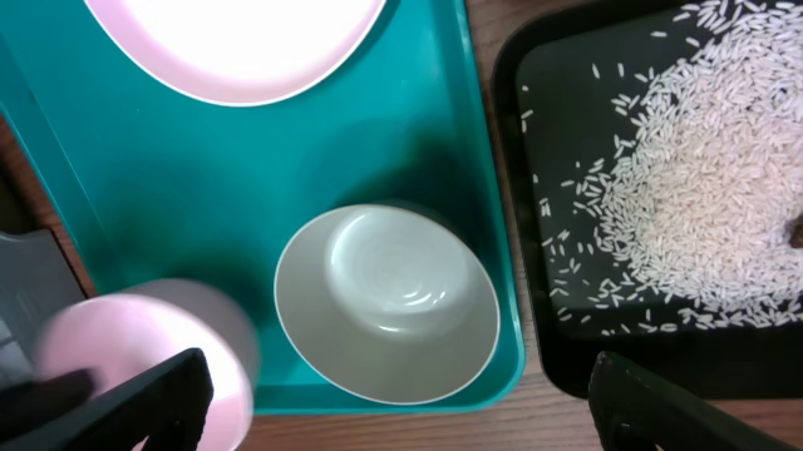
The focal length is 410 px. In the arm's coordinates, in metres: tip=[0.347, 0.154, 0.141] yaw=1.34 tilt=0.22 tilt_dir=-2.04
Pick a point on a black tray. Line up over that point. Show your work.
Black tray: at (729, 363)
Where the gripper would land: (455, 193)
Offset right in the picture ≈ 0.155 m
Offset up in the picture ≈ -0.087 m
Picture right, in the arm's axes = (cos(yaw), sin(yaw)) = (cos(1.34), sin(1.34)) = (0.229, 0.973)
Picture up, in the arm's axes = (-sin(yaw), cos(yaw)) = (-0.973, 0.229)
Move = offset right × picture right + offset up × picture up = 0.155 × (0.229, 0.973) + (-0.087) × (-0.973, 0.229) = (0.120, 0.131) m
New position = tip + move = (0.347, 0.154) + (0.120, 0.131) = (0.467, 0.285) m
Length of the move = √(0.120² + 0.131²) = 0.178 m
Already lined up (within 0.02 m)? 0.178 ≥ 0.02, so no
